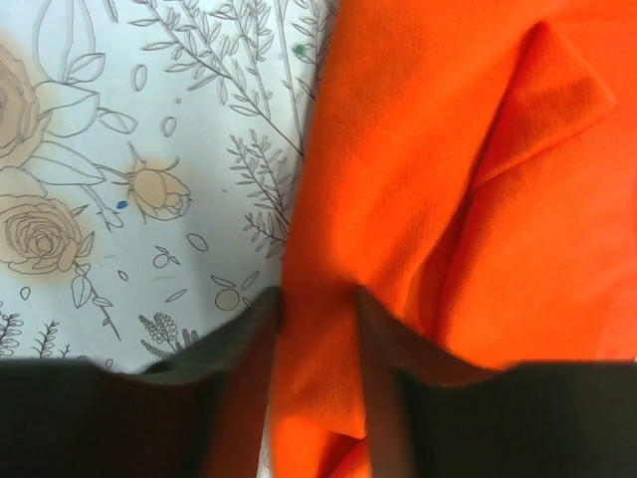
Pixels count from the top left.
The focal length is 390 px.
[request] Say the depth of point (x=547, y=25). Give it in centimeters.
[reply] approx. 12.0 cm
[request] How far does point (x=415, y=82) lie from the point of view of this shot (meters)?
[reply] approx. 0.116 m
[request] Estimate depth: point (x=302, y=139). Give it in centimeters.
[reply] approx. 13.6 cm
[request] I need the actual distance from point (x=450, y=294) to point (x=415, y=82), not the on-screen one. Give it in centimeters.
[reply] approx. 7.3 cm
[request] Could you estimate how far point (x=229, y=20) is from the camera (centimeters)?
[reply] approx. 11.6 cm
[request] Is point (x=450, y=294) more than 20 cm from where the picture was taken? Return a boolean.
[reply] false
